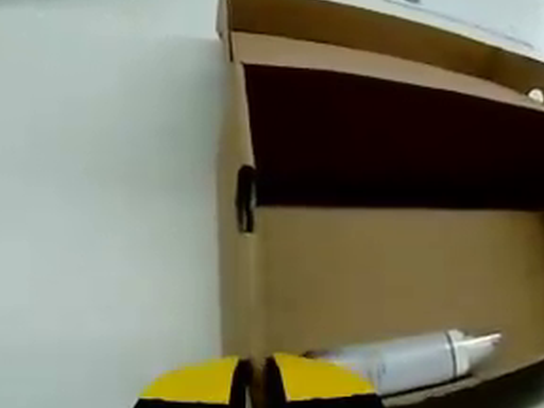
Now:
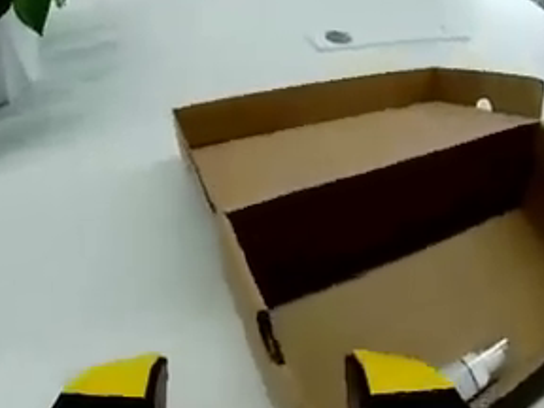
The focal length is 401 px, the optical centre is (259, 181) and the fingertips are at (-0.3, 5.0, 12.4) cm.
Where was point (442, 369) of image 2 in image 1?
[422, 339]
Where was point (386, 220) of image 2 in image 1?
[408, 154]
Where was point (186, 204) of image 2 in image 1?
[206, 81]
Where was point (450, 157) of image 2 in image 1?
[492, 113]
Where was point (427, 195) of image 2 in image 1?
[458, 147]
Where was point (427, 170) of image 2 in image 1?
[466, 116]
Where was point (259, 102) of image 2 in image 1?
[314, 6]
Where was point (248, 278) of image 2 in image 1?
[244, 131]
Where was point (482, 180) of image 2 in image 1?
[516, 160]
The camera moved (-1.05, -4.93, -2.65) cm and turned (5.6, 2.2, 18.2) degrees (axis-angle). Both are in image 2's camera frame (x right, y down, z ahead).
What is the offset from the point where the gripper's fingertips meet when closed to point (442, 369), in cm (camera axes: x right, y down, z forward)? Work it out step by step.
Match in image 1: (422, 339)
Lens distortion: too large to triangulate
Estimated depth ≈ 23.5 cm
Right of the camera ≈ 12.7 cm
Down from the camera ≈ 13.0 cm
Offset = (right, down, depth) - fingertips = (12.7, 13.0, 23.5) - (-0.3, 5.0, 12.4) = (13.0, 8.0, 11.1) cm
If I closed now, would that point be between the fingertips? no
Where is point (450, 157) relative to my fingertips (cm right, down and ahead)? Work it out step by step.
Match in image 1: (492, 113)
Lens distortion: too large to triangulate
Estimated depth ≈ 26.3 cm
Right of the camera ≈ 13.6 cm
Down from the camera ≈ -1.7 cm
Offset = (right, down, depth) - fingertips = (13.6, -1.7, 26.3) - (-0.3, 5.0, 12.4) = (13.9, -6.7, 13.9) cm
If I closed now, would that point be between the fingertips? no
